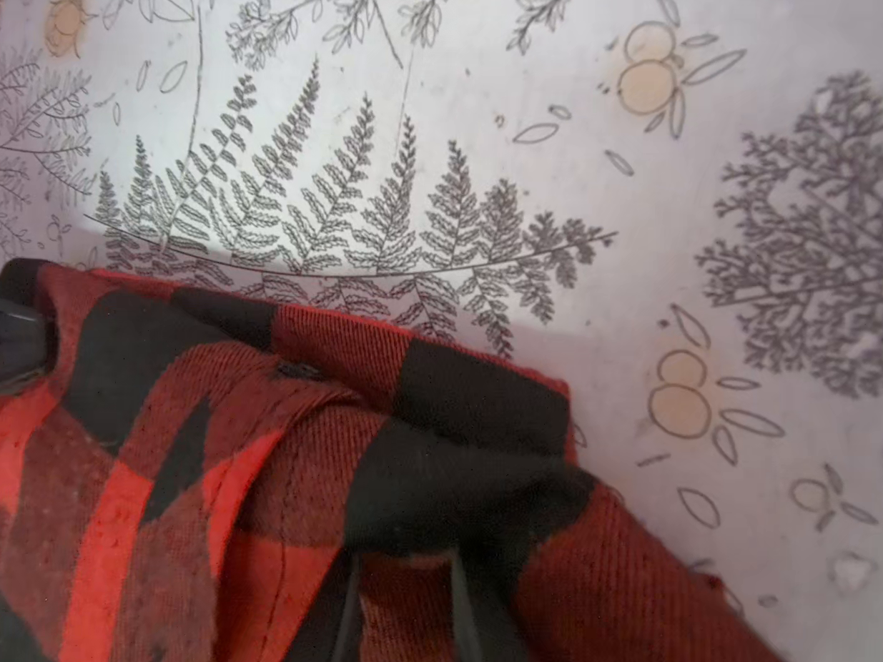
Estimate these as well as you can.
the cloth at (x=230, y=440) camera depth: 9.6 cm
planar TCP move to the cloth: 3.4 cm left / 2.2 cm up
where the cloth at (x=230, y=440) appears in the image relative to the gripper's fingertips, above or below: above
